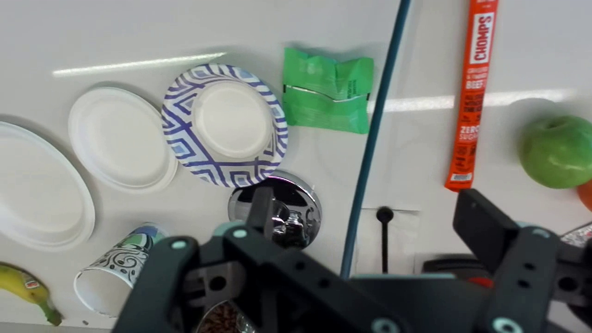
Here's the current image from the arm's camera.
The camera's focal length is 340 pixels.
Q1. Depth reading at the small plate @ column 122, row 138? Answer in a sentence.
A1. I'd say 455 mm.

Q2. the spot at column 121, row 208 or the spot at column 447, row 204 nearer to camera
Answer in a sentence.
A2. Pretty sure it's the spot at column 447, row 204.

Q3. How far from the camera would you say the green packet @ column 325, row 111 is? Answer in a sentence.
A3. I'd estimate 374 mm.

